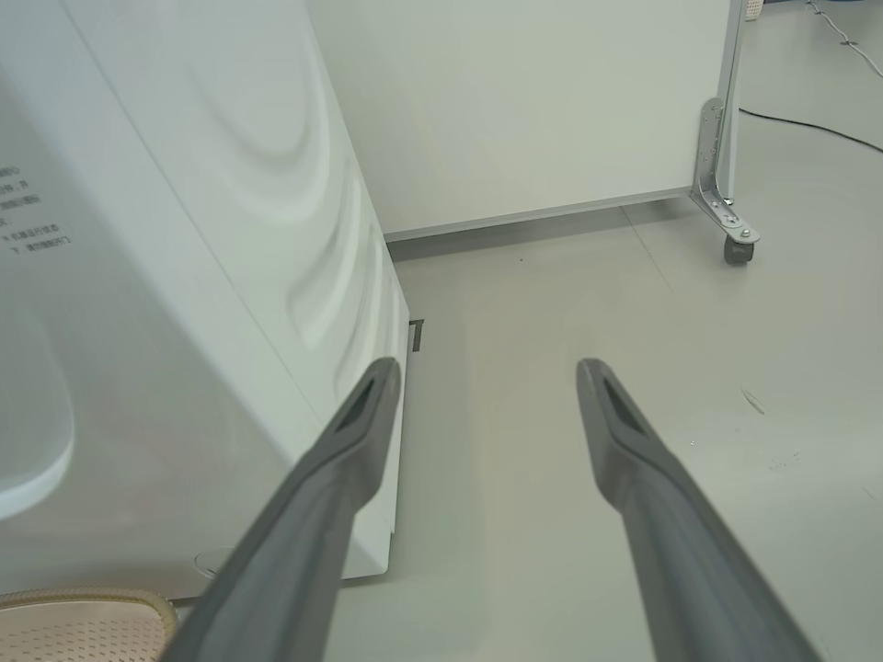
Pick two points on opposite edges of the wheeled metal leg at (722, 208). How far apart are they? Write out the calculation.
Real size: about 25.6 cm
Edge pixels: (700, 124), (737, 263)
Apparent size = sqrt((737 - 700)^2 + (263 - 124)^2) = 144 px
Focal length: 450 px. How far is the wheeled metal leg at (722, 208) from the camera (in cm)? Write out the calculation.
Depth = focal length * real size / apparent size = 450 * 25.6 / 144 = 80.0 cm
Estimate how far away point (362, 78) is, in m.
0.696
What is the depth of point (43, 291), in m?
0.211
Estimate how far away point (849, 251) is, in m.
0.763
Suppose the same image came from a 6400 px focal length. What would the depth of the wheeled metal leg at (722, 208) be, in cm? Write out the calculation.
Depth = focal length * real size / apparent size = 6400 * 25.6 / 144 = 1137.8 cm
